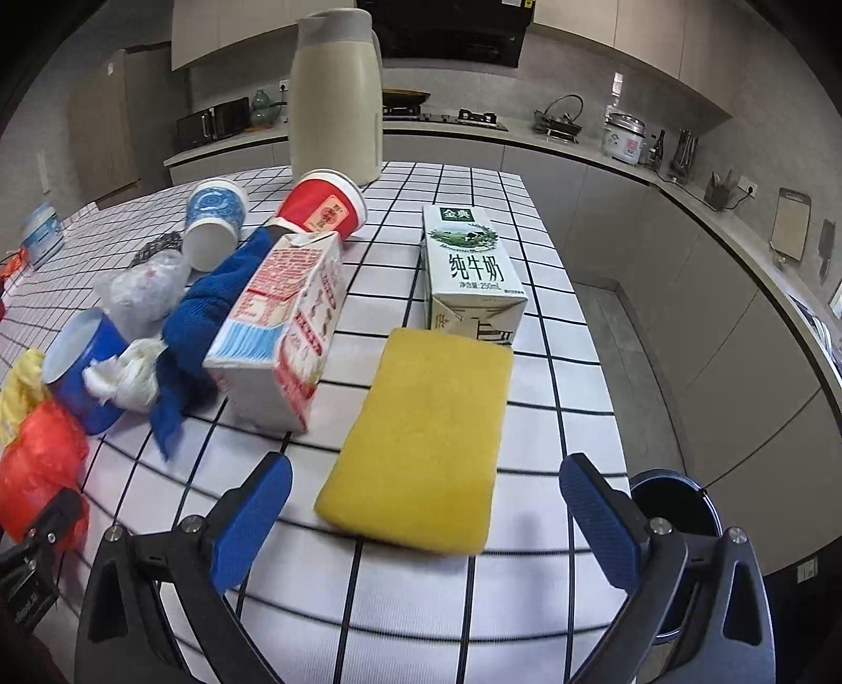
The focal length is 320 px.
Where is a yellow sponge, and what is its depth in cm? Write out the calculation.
Position in the image: (426, 436)
Edge pixels: (353, 423), (497, 456)
Size in the image = √((497 − 353)² + (456 − 423)²) = 148 px
Actual size ≈ 6.0 cm
Distance = focal length × actual size / size in the image = 320 × 6.0 / 148 = 13.0 cm
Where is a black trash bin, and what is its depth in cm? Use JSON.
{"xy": [679, 505], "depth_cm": 33.6}
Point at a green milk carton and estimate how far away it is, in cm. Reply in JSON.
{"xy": [470, 268], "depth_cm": 17.8}
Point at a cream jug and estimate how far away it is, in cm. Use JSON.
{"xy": [337, 94], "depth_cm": 27.2}
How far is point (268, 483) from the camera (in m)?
0.091
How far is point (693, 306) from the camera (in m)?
1.030
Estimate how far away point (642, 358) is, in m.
1.415
